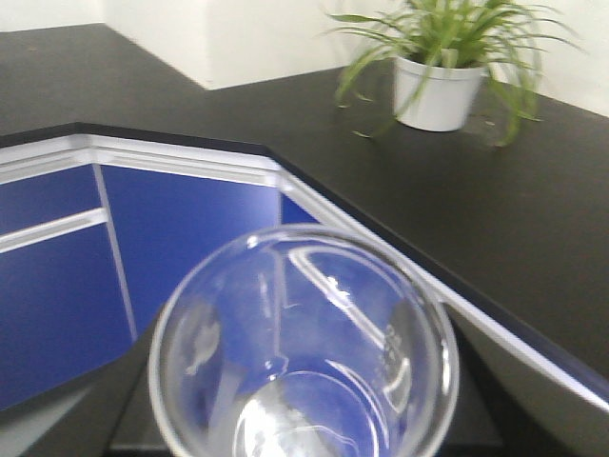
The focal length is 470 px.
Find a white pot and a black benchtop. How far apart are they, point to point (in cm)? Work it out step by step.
White pot: at (441, 109), depth ≈ 94.2 cm
Black benchtop: at (508, 224), depth ≈ 71.3 cm
Offset in the image plane ≈ 22.4 cm
Depth offset = 94.2 − 71.3 = 22.9 cm
Total distance = √(offset in the image plane² + depth offset²) = √(22.4² + 22.9²) = 32.0 cm
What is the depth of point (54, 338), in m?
1.080
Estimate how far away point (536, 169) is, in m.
0.869
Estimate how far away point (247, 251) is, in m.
0.115
